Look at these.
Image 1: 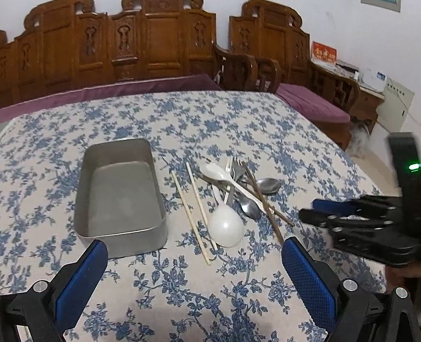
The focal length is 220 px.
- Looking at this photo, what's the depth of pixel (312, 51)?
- approx. 145.7 centimetres
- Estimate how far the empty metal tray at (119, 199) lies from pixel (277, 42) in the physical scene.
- approx. 159.6 centimetres
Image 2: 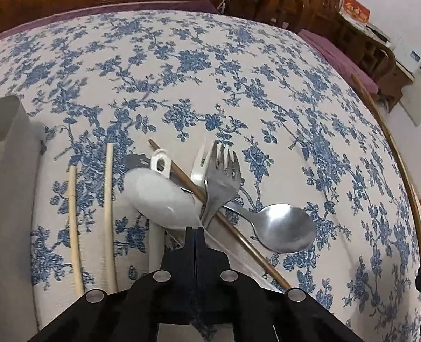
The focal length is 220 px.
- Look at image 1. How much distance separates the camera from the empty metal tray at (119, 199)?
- approx. 33.2 centimetres
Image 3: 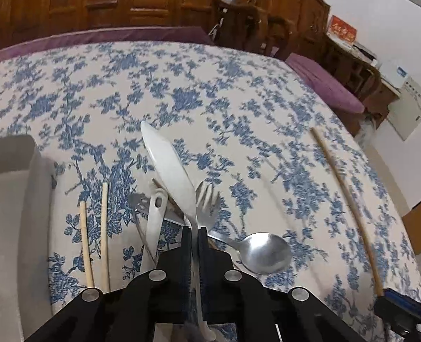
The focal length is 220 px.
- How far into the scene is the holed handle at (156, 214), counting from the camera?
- approx. 18.6 centimetres
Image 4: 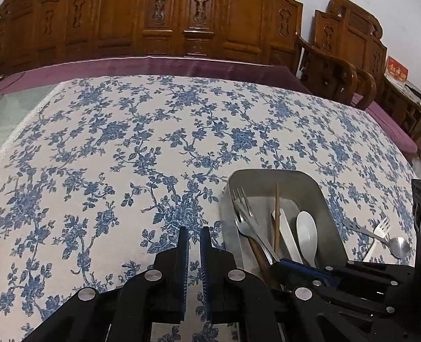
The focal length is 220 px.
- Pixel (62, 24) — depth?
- approx. 82.5 centimetres
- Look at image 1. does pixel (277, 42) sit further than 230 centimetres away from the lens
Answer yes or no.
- no
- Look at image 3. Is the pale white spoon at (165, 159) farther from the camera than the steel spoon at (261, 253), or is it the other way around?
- the steel spoon
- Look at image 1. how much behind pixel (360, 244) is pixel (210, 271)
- approx. 9.6 centimetres
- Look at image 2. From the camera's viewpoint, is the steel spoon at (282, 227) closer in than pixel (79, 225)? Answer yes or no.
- no
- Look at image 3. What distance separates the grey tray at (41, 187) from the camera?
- approx. 14.7 centimetres
